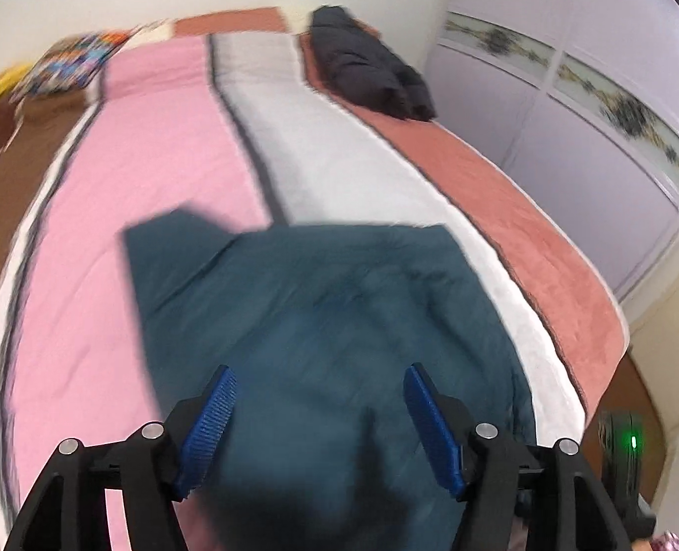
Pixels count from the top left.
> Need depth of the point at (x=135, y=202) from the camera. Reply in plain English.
The estimated depth of the point at (x=135, y=202) from the camera is 13.4 in.
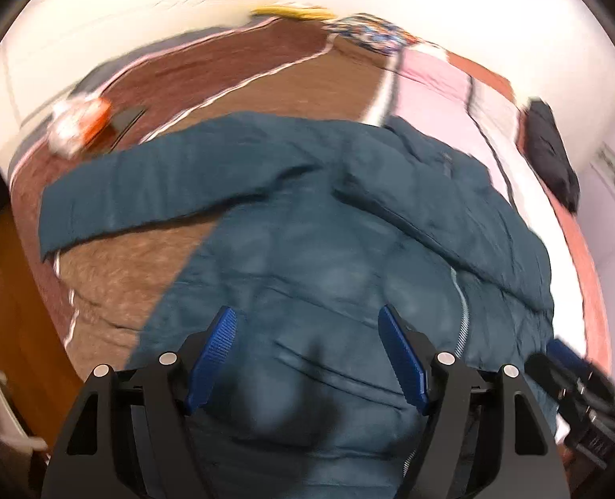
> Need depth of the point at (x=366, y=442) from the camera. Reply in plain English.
The estimated depth of the point at (x=366, y=442) from the camera is 5.9 in.
